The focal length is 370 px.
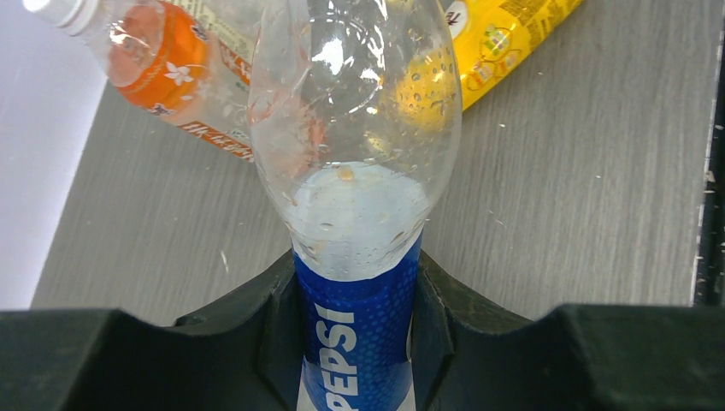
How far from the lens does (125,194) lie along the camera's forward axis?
0.472 meters

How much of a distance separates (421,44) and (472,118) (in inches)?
9.27

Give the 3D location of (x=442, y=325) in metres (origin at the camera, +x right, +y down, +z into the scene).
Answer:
(0.015, 0.022, 0.069)

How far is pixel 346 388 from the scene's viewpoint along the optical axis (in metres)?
0.116

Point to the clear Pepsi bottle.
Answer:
(355, 171)

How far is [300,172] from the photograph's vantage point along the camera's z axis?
82 mm

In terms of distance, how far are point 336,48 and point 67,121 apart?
2.074 feet

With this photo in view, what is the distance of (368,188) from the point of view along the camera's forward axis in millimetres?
82

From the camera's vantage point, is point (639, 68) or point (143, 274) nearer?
point (639, 68)

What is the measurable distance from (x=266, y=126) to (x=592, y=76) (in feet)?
0.915

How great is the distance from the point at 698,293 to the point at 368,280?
0.240 metres

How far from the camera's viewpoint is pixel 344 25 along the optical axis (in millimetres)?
76

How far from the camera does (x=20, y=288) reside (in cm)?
51.4

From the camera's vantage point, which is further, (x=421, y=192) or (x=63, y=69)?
(x=63, y=69)

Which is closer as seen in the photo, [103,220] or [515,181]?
[515,181]

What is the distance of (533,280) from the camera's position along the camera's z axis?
258mm

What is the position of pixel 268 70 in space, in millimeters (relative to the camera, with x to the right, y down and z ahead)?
(-22, -31, 84)

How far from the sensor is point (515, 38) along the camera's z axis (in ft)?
0.824
